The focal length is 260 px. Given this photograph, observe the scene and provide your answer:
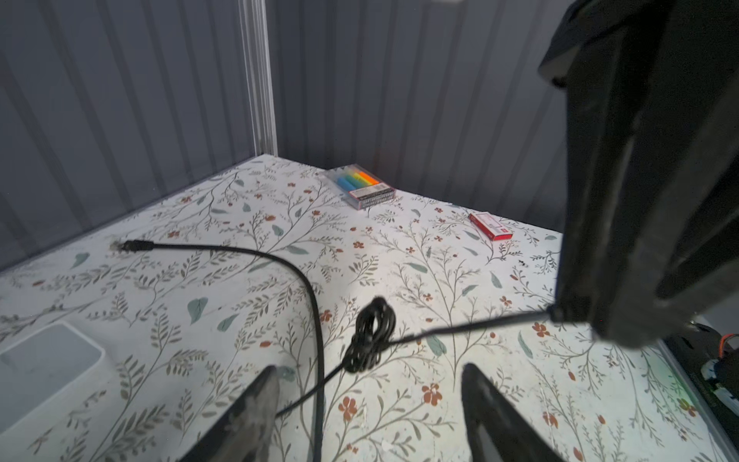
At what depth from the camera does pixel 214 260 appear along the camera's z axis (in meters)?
0.330

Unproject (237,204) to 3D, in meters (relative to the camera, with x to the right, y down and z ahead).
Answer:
(-0.223, -0.041, 0.437)

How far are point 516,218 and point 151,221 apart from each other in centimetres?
64.8

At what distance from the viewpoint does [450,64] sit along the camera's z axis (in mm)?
460

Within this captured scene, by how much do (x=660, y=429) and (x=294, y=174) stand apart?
1.963 feet

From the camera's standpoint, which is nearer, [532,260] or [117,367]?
[117,367]

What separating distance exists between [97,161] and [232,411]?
467mm

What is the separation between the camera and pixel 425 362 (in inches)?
10.09

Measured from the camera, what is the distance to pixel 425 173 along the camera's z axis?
567mm

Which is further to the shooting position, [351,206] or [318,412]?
[351,206]

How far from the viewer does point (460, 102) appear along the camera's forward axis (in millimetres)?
482

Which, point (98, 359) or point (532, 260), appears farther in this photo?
point (532, 260)

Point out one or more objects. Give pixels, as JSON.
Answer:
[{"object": "thin cable", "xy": [472, 327]}, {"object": "knotted coil", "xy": [372, 331]}, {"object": "thick cable", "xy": [239, 250]}]

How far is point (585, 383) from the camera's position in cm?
25.9

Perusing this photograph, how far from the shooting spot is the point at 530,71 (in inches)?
16.83

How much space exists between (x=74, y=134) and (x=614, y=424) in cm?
66.4

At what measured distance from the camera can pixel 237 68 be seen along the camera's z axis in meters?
0.536

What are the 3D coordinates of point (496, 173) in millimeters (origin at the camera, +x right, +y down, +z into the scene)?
(253, -107, 520)
